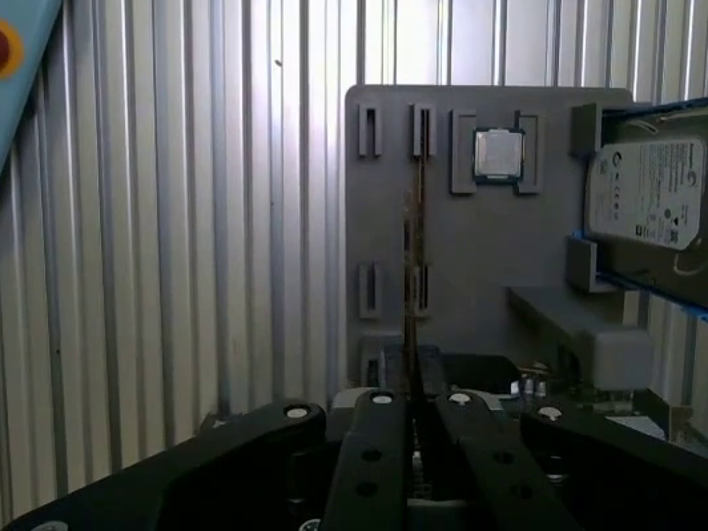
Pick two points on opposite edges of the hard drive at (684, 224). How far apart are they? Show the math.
Physical size ≈ 10.2 cm
Opposite edges: (684, 108), (684, 302)
Size in the image = 302 - 108 = 194 px
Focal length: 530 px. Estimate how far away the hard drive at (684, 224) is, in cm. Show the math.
Depth = focal length * physical size / size in the image = 530 * 10.2 / 194 = 27.9 cm
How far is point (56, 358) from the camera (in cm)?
37.8
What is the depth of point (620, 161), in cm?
32.7
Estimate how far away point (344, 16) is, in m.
0.36
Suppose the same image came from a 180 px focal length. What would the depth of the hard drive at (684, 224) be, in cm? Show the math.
Depth = focal length * physical size / size in the image = 180 * 10.2 / 194 = 9.5 cm
